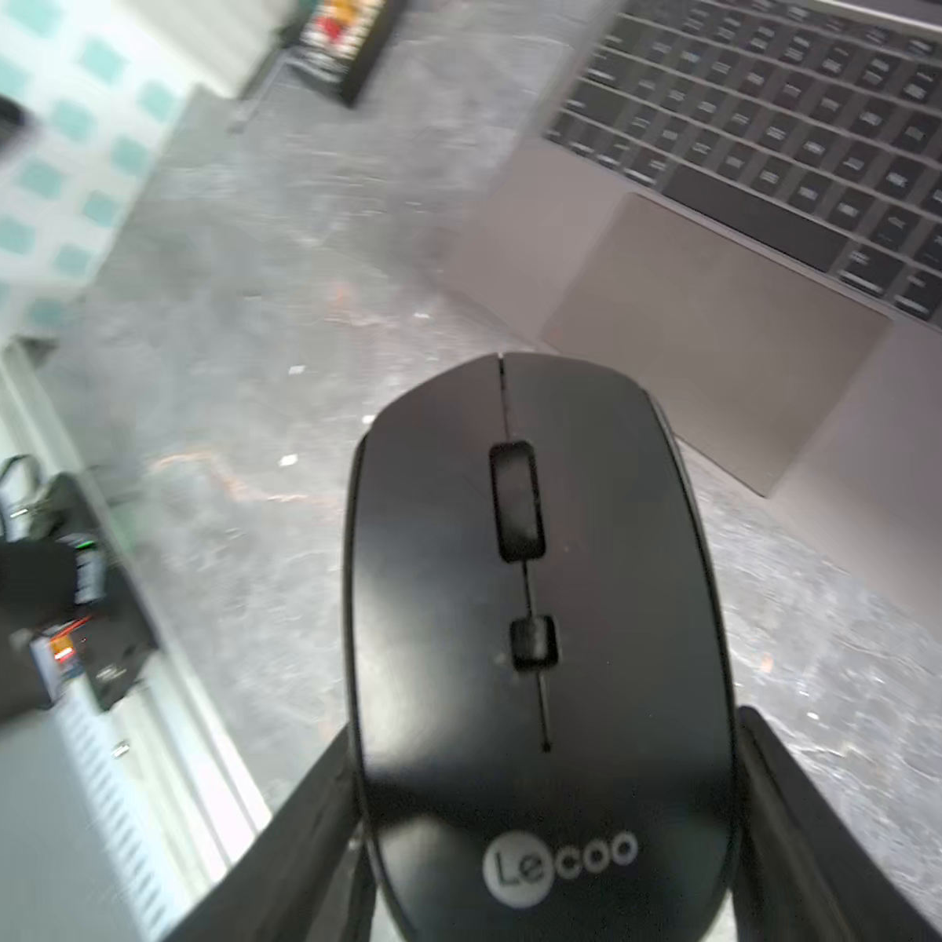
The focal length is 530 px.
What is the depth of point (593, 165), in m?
0.288
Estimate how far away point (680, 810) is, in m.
0.074
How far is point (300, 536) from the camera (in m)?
0.344
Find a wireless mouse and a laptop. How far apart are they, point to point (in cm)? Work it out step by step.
Wireless mouse: at (544, 708), depth ≈ 7.4 cm
Laptop: at (916, 233), depth ≈ 21.8 cm
Difference in the image plane ≈ 19.3 cm
Depth difference = 21.8 − 7.4 = 14.4 cm
Total distance = √(difference in the image plane² + depth difference²) = √(19.3² + 14.4²) = 24.1 cm
